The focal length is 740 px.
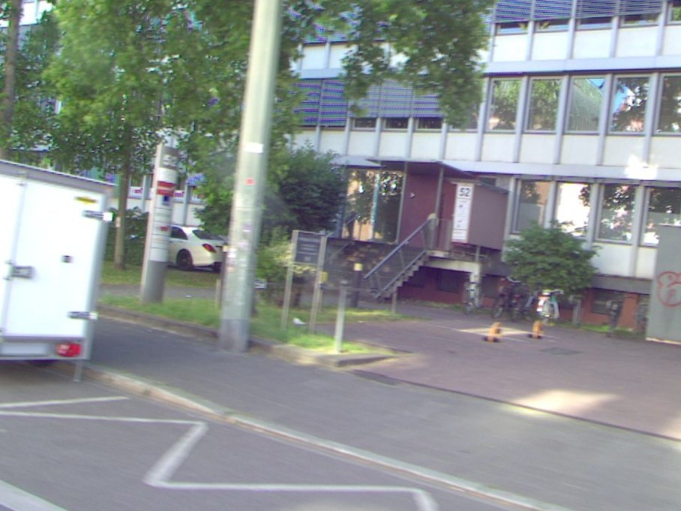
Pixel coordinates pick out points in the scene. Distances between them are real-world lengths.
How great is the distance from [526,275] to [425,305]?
11.1 ft

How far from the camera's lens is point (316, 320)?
48.4 ft

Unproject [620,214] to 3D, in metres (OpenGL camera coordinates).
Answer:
(8.85, 1.26, -22.65)

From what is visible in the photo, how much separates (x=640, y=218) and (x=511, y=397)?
15.3 m

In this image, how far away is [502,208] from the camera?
965 inches

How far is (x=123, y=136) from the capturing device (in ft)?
75.8

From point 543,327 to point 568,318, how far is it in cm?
440

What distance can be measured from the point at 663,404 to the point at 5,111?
14575 mm

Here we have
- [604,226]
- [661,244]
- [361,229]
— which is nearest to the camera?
[661,244]

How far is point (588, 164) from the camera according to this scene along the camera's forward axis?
23.3m

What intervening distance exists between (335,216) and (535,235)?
6529 millimetres

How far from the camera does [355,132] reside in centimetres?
2899

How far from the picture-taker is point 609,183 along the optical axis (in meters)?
22.7

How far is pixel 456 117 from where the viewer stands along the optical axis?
1378 cm

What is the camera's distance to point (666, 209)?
81.0ft

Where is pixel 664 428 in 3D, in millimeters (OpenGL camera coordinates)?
(3575, -1826, -7797)

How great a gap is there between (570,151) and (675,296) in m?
6.72

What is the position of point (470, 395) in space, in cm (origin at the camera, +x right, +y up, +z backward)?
(158, -162, -876)

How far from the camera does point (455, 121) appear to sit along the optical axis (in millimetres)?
13778

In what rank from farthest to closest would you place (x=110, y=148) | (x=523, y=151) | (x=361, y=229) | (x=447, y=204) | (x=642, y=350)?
(x=361, y=229), (x=447, y=204), (x=523, y=151), (x=110, y=148), (x=642, y=350)

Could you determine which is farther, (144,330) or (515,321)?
(515,321)

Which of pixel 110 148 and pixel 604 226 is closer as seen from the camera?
pixel 110 148

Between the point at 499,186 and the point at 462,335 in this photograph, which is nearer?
the point at 462,335
